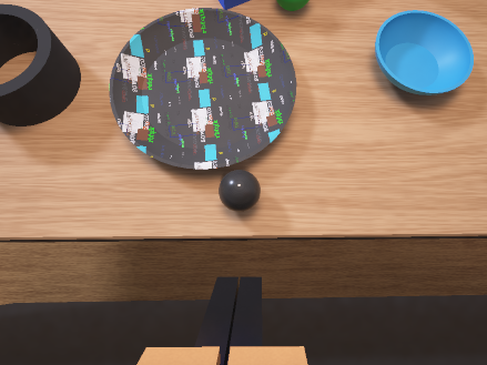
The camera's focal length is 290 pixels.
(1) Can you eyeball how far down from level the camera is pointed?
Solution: 74°.
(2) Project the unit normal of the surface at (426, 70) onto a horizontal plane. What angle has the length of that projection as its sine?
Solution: 0°.
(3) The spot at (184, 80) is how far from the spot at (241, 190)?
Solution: 14.2 centimeters.
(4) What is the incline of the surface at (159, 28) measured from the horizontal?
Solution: 36°.
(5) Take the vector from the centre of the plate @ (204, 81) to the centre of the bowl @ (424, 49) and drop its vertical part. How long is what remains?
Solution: 22.5 centimeters.
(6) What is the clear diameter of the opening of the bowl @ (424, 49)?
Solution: 9.4 centimeters.
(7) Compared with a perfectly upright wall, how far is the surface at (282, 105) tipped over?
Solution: 55°.
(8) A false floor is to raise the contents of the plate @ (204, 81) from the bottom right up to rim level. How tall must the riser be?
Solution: 1.5 centimeters.
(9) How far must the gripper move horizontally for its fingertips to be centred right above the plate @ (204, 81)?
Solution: 18.9 centimeters.
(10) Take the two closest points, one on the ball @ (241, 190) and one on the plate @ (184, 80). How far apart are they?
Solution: 0.6 centimeters.
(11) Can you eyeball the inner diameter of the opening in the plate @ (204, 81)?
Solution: 17.4 centimeters.
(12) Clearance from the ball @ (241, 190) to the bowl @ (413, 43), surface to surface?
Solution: 16.9 centimeters.
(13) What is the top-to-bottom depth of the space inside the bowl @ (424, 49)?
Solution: 2.4 centimeters.
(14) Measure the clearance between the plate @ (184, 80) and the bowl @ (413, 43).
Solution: 8.5 centimeters.
